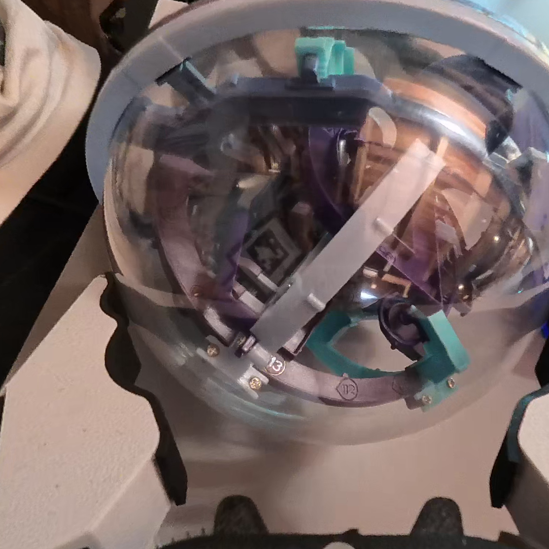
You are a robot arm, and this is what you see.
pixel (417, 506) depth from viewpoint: 0.195 m
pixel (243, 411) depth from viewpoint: 0.120 m
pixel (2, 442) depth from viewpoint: 0.076 m
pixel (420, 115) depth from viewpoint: 0.091 m
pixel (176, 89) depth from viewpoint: 0.103 m
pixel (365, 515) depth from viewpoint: 0.188 m
